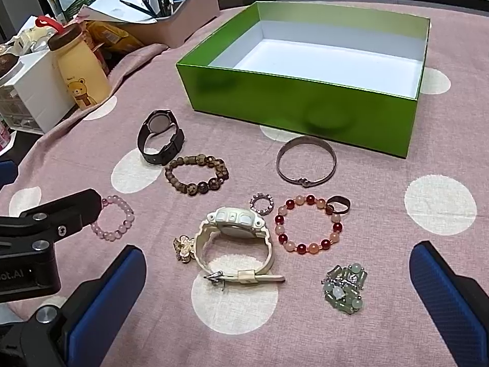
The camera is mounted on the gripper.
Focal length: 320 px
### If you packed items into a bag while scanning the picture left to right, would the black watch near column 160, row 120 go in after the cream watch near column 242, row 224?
No

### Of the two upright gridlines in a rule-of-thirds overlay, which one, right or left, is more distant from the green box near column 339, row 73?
Left

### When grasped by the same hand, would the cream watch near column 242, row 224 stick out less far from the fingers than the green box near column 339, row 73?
Yes

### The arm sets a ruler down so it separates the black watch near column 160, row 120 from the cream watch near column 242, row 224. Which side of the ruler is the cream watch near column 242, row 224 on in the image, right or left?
Right

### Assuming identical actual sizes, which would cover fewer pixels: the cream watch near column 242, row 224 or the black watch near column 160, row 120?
The black watch

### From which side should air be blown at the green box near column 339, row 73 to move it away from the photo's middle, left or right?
Left

